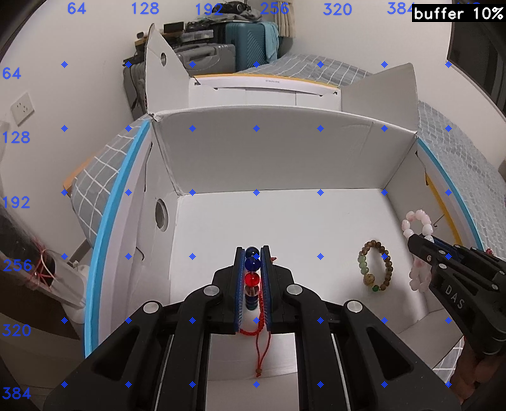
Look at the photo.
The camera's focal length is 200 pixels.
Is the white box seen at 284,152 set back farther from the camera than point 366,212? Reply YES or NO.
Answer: NO
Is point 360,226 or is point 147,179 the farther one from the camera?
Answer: point 360,226
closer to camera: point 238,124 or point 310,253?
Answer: point 238,124
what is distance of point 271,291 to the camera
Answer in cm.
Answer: 7.5 cm
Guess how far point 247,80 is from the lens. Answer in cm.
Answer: 34.2 cm
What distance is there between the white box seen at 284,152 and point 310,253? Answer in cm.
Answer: 11.8 cm
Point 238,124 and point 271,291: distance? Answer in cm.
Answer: 15.3 cm
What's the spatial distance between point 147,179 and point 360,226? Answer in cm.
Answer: 25.7 cm
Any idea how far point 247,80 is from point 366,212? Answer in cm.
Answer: 33.6 cm
